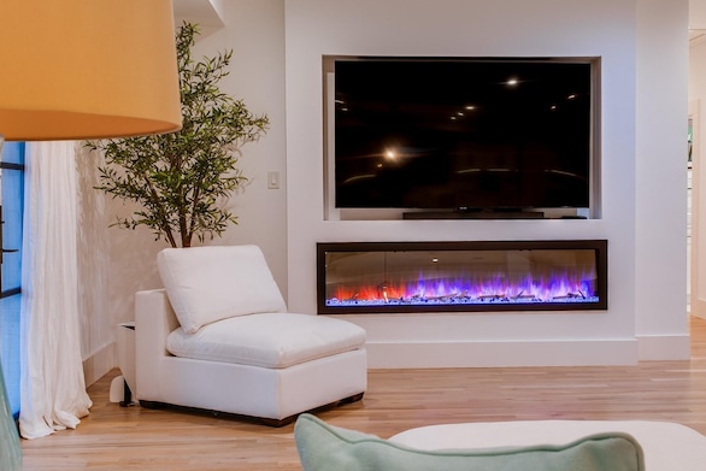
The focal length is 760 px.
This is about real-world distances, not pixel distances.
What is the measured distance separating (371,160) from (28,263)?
225 centimetres

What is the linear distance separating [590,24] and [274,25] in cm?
211

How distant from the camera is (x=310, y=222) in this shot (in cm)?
495

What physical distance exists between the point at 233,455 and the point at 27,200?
5.07ft

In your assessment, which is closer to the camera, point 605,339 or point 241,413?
point 241,413

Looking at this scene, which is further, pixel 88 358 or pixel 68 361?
pixel 88 358

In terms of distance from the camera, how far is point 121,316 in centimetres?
515

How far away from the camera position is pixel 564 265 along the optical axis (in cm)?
509

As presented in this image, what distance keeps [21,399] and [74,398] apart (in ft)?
0.95

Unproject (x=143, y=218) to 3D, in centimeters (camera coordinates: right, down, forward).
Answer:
(-141, -11, 514)

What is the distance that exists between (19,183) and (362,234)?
6.94 ft

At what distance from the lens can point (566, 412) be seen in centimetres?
385

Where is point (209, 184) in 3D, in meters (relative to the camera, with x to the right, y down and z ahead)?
(-0.87, -0.31, 4.59)

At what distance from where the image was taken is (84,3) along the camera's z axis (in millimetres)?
802

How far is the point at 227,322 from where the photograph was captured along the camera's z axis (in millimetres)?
3989

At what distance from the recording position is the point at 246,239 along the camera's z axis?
16.9ft

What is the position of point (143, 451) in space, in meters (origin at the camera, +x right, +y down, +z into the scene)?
(-0.91, 0.94, 3.32)

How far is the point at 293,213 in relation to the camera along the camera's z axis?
4.95 metres

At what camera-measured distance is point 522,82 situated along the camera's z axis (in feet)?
16.5

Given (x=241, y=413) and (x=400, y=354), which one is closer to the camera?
(x=241, y=413)

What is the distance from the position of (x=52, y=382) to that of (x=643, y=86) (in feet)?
13.4
